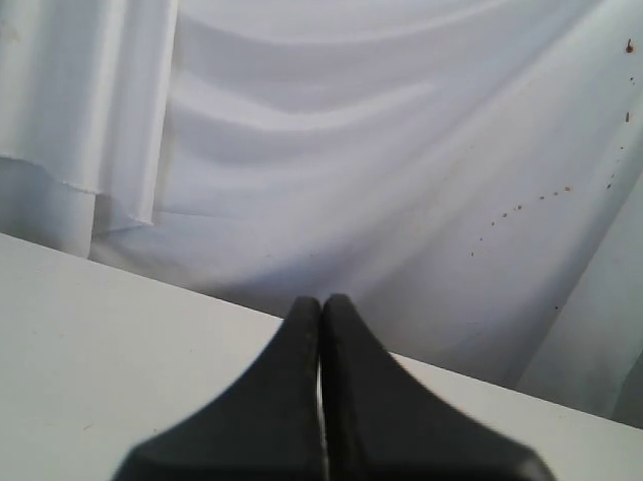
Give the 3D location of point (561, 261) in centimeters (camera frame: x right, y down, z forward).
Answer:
(44.0, 3.8, 93.1)

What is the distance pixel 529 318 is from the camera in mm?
966

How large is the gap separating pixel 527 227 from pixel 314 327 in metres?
0.908

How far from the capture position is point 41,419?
42.6 centimetres

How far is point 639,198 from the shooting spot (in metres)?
0.846

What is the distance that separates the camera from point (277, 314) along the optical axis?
3.121 feet

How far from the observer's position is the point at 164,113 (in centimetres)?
82.3

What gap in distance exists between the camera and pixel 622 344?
89.7 cm

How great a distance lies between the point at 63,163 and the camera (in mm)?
811

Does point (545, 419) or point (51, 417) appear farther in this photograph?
point (545, 419)

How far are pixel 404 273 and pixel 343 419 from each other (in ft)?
2.907

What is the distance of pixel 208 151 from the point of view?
878 millimetres

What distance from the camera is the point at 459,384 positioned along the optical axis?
73.9 cm

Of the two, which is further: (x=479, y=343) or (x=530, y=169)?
(x=479, y=343)

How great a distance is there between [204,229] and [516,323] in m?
0.614

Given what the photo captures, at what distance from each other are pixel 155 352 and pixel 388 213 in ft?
1.604

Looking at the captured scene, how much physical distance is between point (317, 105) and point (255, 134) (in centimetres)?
11.9

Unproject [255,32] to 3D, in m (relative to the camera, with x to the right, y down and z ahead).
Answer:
(-0.105, -0.332, 0.789)

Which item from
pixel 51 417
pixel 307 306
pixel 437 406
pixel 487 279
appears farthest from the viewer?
pixel 487 279

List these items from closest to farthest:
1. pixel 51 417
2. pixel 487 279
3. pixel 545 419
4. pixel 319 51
pixel 51 417 < pixel 545 419 < pixel 319 51 < pixel 487 279

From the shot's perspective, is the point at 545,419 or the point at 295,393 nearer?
the point at 295,393

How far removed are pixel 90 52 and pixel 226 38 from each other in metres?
0.205

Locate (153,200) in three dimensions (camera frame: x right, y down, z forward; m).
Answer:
(-0.303, -0.073, 0.904)
